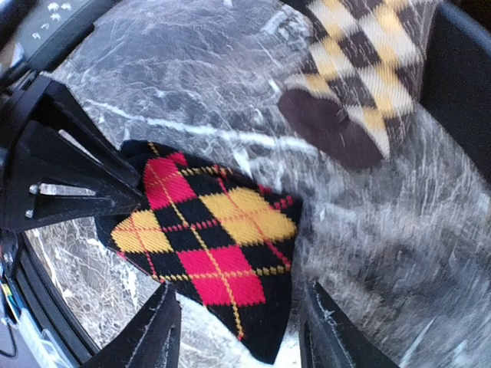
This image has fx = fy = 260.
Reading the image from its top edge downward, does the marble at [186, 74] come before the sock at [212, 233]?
Yes.
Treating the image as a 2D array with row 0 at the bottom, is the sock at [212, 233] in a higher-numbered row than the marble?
No.
